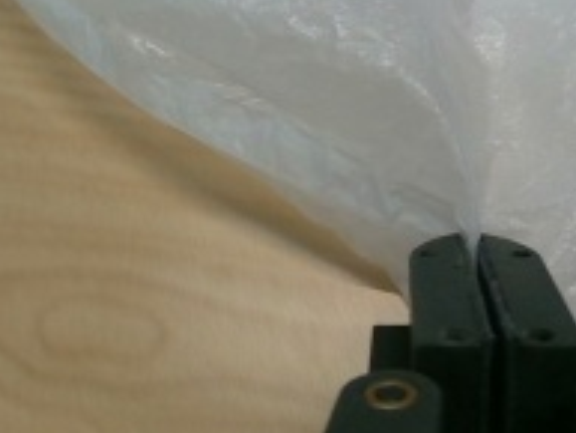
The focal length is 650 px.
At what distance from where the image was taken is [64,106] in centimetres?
15.5

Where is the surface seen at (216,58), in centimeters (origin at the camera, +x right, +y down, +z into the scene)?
(-1.4, -3.2, 14.0)

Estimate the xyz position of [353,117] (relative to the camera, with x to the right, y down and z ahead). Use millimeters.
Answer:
(13, -19, 128)

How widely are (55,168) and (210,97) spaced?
3.8 cm

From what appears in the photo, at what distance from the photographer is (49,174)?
0.147 m

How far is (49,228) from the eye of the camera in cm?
14.0

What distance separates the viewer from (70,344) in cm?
12.5

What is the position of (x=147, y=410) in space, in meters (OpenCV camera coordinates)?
(-0.023, 0.033, 0.114)

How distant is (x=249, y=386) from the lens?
0.367 feet

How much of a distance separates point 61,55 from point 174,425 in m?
0.091

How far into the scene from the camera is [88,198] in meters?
0.142

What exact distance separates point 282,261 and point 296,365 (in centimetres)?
2.1

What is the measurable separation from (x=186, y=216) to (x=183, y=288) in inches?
0.61

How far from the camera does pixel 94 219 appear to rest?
0.139 metres

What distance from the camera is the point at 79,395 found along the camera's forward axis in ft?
0.392

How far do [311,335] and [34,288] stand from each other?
0.055 meters

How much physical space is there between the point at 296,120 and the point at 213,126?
1.6 centimetres

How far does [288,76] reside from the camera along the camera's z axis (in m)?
0.135
